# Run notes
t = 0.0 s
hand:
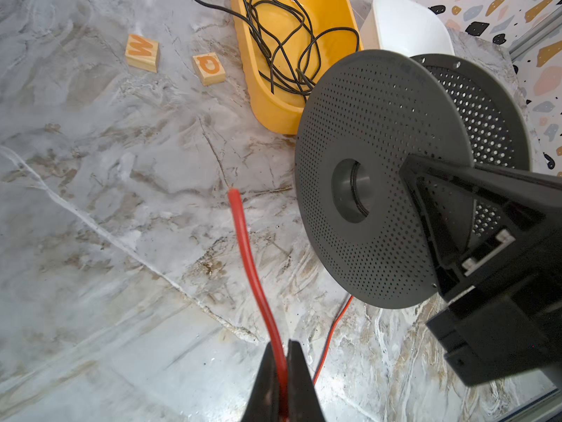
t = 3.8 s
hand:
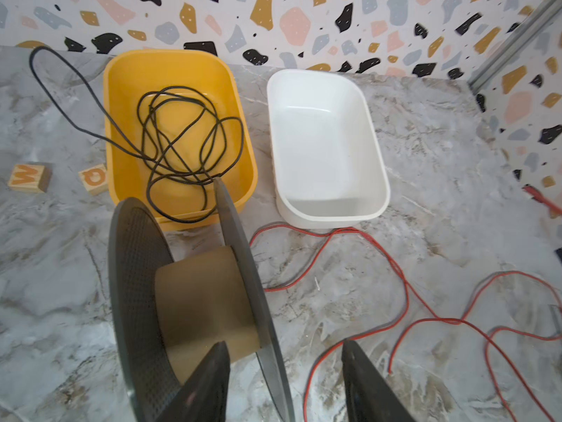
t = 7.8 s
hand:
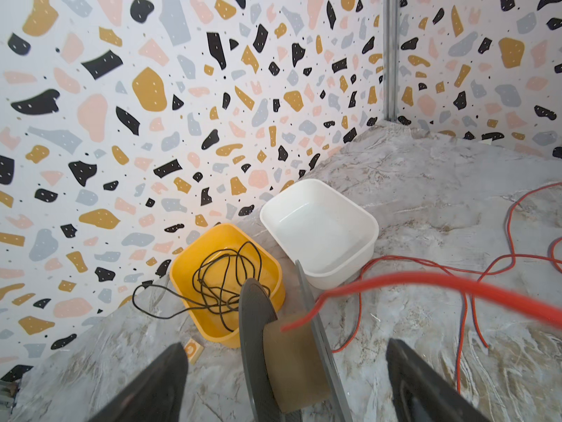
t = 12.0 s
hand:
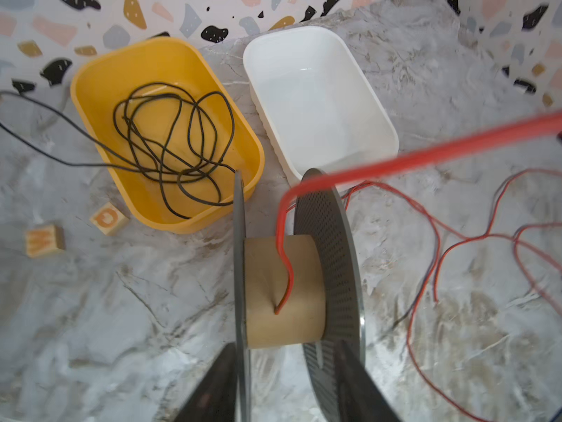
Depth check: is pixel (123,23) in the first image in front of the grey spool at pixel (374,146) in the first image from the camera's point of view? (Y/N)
N
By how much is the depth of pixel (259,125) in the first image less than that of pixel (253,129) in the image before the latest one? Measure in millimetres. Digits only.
264
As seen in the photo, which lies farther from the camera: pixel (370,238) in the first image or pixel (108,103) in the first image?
pixel (108,103) in the first image
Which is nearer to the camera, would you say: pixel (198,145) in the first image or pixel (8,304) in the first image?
pixel (8,304) in the first image
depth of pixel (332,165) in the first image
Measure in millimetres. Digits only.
230
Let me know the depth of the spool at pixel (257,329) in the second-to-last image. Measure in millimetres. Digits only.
245
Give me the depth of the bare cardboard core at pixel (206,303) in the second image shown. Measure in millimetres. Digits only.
164
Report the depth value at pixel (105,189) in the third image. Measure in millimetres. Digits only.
470
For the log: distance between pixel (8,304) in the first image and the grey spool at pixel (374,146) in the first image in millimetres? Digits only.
317
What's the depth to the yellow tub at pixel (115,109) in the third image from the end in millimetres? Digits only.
312
